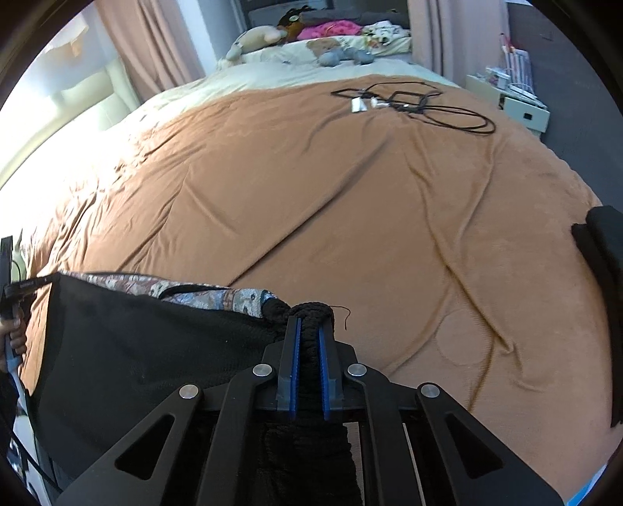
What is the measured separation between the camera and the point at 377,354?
169 millimetres

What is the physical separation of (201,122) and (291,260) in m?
0.539

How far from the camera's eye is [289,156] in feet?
1.078

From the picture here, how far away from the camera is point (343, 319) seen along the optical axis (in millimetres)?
190

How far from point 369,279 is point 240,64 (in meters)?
1.152

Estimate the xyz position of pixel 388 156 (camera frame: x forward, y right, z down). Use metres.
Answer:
(0.289, 0.103, -0.135)

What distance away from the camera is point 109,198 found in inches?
16.69

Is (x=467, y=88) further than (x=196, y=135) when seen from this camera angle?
Yes

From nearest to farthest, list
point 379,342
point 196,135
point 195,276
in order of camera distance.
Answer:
point 379,342, point 195,276, point 196,135

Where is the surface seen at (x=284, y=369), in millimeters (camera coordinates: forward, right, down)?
(78, -8, 37)

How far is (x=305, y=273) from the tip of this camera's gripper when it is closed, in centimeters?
9.9

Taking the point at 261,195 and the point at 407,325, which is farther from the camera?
the point at 261,195

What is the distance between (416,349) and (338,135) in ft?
1.027

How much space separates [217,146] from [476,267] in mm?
444

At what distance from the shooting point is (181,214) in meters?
0.318

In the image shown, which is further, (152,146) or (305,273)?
(152,146)

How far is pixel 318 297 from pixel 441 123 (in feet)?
1.226

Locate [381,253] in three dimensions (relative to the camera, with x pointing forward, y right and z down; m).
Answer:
(0.216, 0.065, -0.007)

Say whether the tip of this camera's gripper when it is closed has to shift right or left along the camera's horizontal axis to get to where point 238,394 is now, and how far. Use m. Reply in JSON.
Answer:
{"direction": "left", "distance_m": 0.022}

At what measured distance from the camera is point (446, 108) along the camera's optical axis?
382 millimetres

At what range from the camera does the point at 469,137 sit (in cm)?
30.6

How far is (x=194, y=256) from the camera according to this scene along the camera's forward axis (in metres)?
0.266

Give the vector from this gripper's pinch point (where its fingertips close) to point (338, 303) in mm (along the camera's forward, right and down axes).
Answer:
(70, 23, -2)

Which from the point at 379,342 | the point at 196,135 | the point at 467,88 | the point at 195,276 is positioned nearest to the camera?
the point at 379,342

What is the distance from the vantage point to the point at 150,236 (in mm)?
310

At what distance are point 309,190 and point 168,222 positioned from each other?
8.24 inches

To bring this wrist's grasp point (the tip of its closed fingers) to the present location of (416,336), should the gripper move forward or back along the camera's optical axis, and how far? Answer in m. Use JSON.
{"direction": "forward", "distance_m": 0.040}
